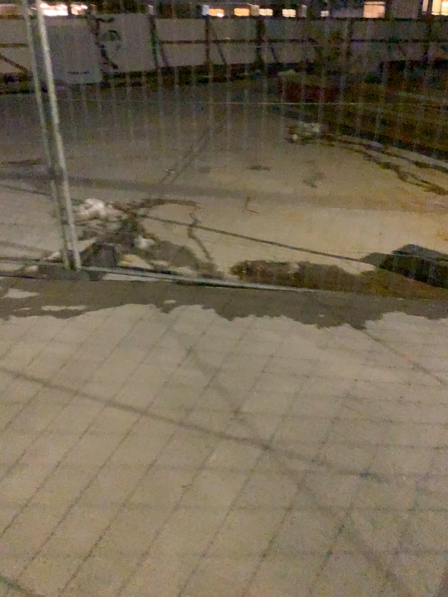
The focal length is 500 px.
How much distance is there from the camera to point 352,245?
4.43 m

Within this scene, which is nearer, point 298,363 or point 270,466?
point 270,466

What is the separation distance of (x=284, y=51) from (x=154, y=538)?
2466mm

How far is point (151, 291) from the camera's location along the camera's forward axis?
341 cm

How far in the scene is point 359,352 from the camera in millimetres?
2578

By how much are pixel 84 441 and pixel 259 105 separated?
2.06 m

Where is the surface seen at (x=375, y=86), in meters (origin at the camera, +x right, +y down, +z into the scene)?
(0.83, -1.12, 2.70)

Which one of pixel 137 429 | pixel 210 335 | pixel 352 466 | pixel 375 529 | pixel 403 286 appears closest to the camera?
pixel 375 529

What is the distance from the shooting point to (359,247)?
4391mm

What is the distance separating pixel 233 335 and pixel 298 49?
1.61 m

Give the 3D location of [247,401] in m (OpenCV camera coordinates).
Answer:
(0.11, 0.50, 2.25)

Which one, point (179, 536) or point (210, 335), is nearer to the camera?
point (179, 536)

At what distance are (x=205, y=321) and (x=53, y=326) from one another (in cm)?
93

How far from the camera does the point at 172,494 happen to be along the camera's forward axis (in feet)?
5.85

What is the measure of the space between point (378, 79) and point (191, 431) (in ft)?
6.83

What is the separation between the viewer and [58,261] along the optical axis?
4055mm

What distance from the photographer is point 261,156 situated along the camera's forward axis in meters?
3.09

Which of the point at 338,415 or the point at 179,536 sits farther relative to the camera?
the point at 338,415

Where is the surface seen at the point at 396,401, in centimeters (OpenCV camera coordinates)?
(77, 49, 221)

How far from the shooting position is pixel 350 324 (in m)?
2.84

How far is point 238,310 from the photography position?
307 centimetres

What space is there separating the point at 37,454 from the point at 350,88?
7.92 feet

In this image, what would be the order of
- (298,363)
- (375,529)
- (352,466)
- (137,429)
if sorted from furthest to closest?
(298,363)
(137,429)
(352,466)
(375,529)
